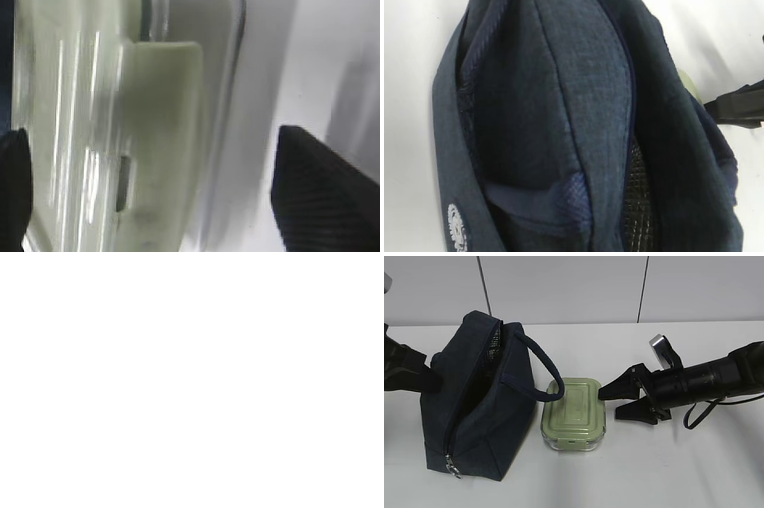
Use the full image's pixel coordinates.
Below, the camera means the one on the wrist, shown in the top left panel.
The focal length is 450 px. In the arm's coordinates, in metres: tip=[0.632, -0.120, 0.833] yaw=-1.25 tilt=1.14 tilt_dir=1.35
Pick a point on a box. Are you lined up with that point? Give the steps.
Box: at (100, 40)
Where the gripper would land, going straight down: (151, 154)
Gap right in the image ~ -0.003 m
Gap up in the image ~ 0.030 m
Image right, in the arm's axes = (cos(yaw), sin(yaw)) = (cos(-1.25), sin(-1.25)) = (0.315, -0.949)
Image up, in the arm's axes = (-sin(yaw), cos(yaw)) = (0.949, 0.315)
Move = gap right * image right + gap up * image up = -0.003 * (0.315, -0.949) + 0.030 * (0.949, 0.315) = (0.028, 0.012) m
Goal = tip + move = (0.632, -0.120) + (0.028, 0.012) = (0.660, -0.108) m
Distance to move = sqrt(0.028**2 + 0.012**2) = 0.030 m
Lined up (within 0.02 m)? 0.030 >= 0.02, so no
